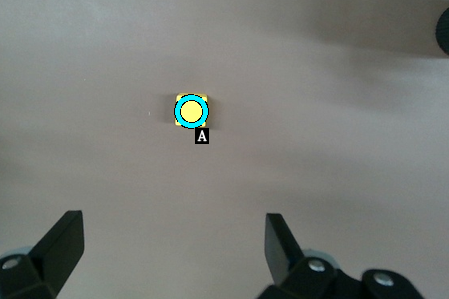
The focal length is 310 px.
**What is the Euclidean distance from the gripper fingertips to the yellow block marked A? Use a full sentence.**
From the end effector fingertips to the yellow block marked A it is 34.3cm.

